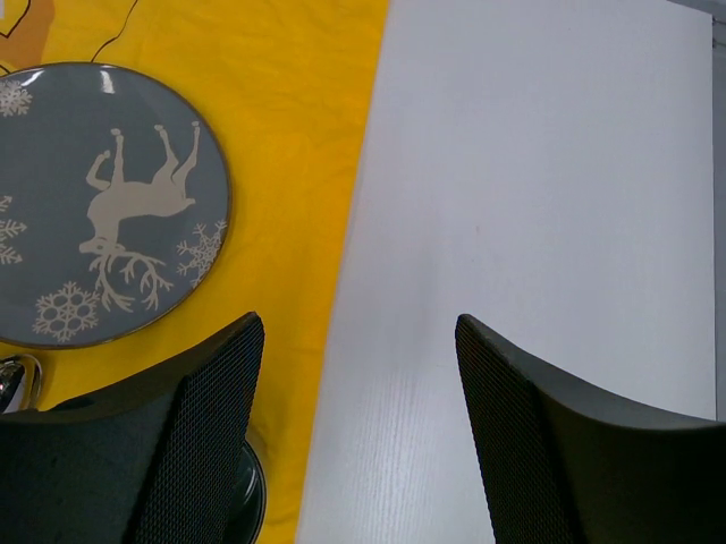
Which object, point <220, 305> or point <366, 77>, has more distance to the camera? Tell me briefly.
Looks like point <366, 77>.
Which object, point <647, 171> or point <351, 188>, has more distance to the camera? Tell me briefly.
Looks like point <647, 171>.
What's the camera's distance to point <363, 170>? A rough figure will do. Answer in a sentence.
Its depth is about 15 in.
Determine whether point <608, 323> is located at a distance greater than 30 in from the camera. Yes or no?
no
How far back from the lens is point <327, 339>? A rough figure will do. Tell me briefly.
13 in.
